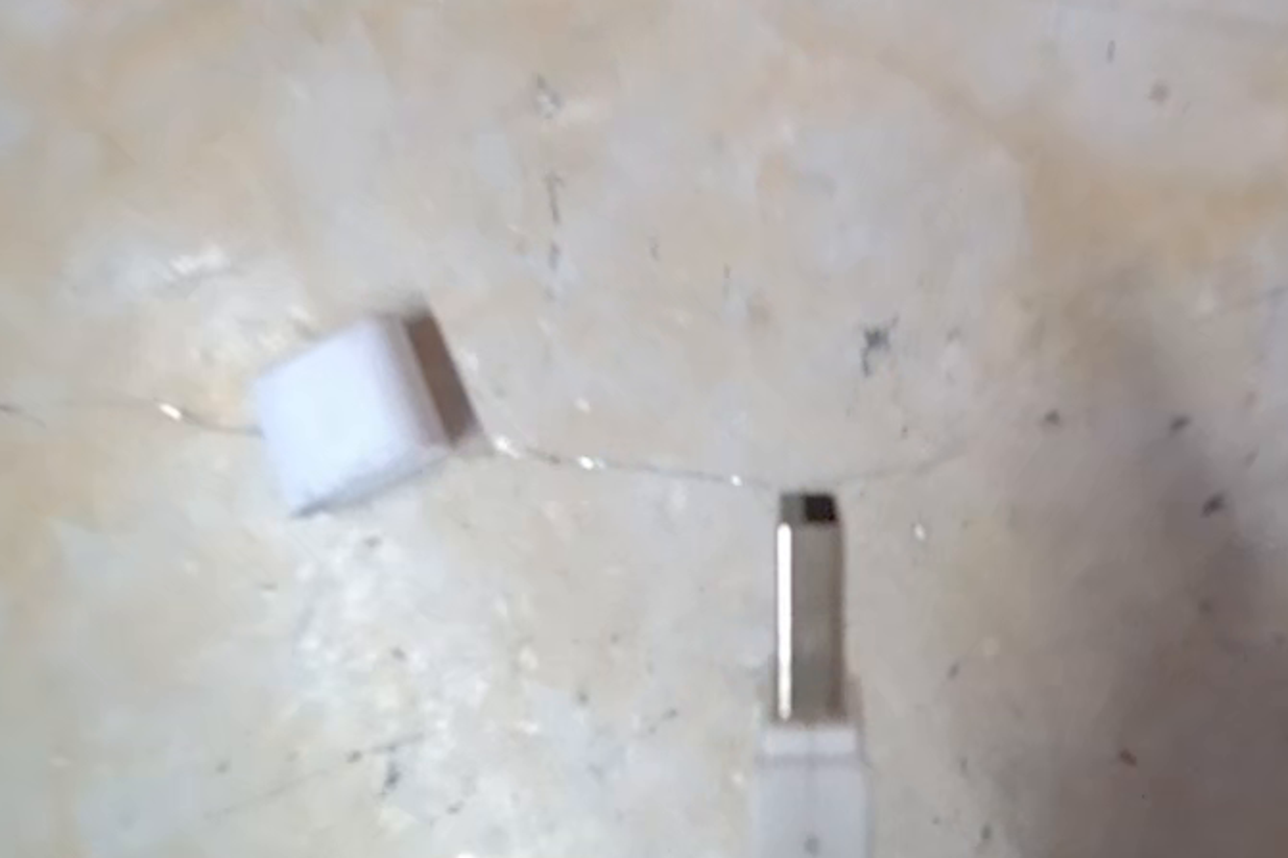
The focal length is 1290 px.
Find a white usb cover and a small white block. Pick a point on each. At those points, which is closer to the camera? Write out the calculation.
White usb cover: pixel (814, 786), depth ≈ 8.5 cm
Small white block: pixel (342, 402), depth ≈ 14.6 cm
Comparison: 8.5 < 14.6
Closer to the camera: white usb cover
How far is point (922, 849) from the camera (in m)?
0.140
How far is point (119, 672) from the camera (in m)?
0.155
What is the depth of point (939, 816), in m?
0.140
